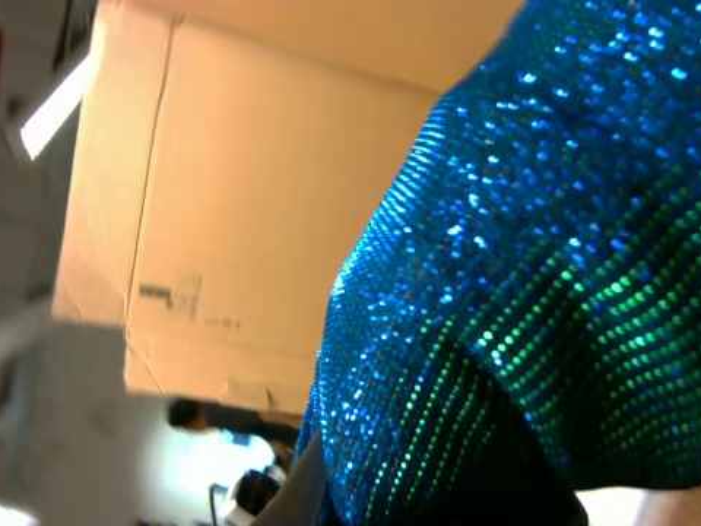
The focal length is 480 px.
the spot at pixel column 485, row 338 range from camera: 7.1cm.
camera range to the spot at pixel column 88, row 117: 104.9cm.
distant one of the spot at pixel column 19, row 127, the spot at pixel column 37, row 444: The spot at pixel column 37, row 444.
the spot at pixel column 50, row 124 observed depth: 260.8cm.
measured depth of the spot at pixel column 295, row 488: 6.3cm.
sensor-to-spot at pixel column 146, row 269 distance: 110.8cm.
